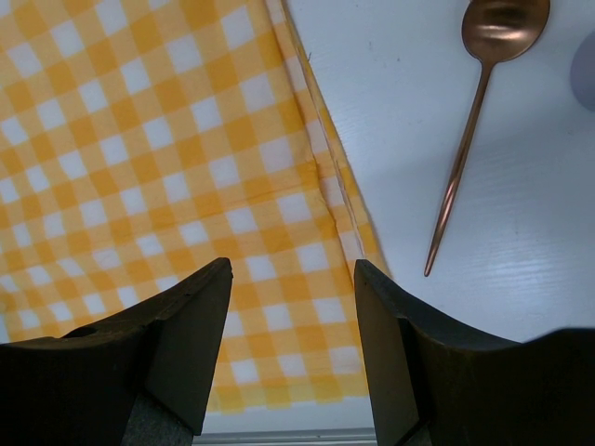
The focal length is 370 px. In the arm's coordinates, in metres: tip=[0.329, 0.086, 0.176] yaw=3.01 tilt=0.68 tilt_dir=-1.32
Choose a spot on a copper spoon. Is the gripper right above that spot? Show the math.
Copper spoon: pixel (500, 28)
Spot straight below the gripper: (357, 198)
Gap right in the picture ≈ 0.091 m
Gap up in the picture ≈ 0.120 m
Picture right, in the arm's axes = (cos(yaw), sin(yaw)) = (cos(3.01), sin(3.01)) = (-0.991, 0.131)
Picture up, in the arm's axes = (-sin(yaw), cos(yaw)) = (-0.131, -0.991)
Move = gap right × picture right + gap up × picture up = 0.091 × (-0.991, 0.131) + 0.120 × (-0.131, -0.991) = (-0.106, -0.107) m
Target = tip + move = (0.329, 0.086) + (-0.106, -0.107) = (0.223, -0.021) m
Length of the move = √((-0.106)² + (-0.107)²) = 0.151 m
Lined up (within 0.02 m)? 0.151 ≥ 0.02, so no
